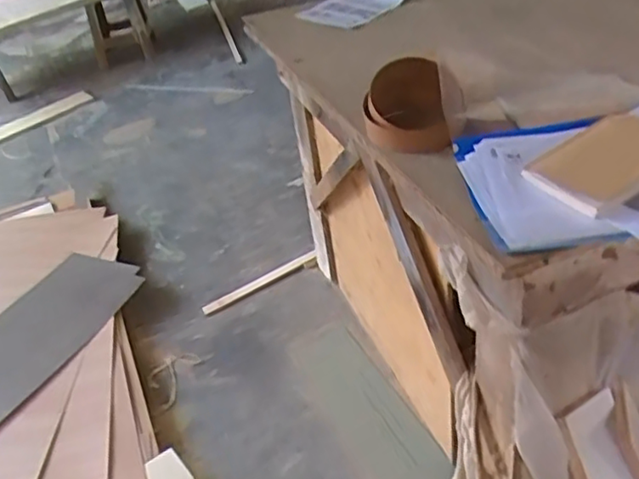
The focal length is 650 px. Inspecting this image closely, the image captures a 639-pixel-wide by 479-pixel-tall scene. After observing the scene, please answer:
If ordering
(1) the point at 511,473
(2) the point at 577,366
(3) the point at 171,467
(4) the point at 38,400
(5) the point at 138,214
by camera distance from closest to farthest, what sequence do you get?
(2) the point at 577,366, (1) the point at 511,473, (3) the point at 171,467, (4) the point at 38,400, (5) the point at 138,214

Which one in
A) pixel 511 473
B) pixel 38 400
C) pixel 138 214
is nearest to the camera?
pixel 511 473

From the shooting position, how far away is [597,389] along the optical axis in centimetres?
110.6

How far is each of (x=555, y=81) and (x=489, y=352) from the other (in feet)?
1.602

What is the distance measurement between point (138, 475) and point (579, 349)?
3.498 feet

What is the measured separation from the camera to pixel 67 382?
5.610ft

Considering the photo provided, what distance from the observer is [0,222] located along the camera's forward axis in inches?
98.29

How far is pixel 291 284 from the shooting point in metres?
1.996

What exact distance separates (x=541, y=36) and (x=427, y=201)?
702 mm

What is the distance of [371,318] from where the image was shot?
163.3 centimetres

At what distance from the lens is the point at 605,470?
1100mm

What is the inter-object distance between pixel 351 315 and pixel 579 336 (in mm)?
919

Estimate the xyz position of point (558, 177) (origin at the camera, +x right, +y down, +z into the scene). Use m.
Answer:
(0.323, -0.084, 0.899)

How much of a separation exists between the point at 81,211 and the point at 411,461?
1.560m

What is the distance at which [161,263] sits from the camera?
7.171 ft

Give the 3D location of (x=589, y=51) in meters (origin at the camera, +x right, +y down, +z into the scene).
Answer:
(0.556, -0.388, 1.374)

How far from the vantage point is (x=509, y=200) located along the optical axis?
0.931 meters

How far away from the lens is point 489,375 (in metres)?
1.082

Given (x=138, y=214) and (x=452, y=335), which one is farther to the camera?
(x=138, y=214)

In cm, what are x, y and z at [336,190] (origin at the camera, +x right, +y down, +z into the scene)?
(3.9, -11.1, 148.5)

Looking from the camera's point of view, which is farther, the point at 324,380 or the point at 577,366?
the point at 324,380

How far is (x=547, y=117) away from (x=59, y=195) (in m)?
2.146

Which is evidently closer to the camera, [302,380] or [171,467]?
[171,467]
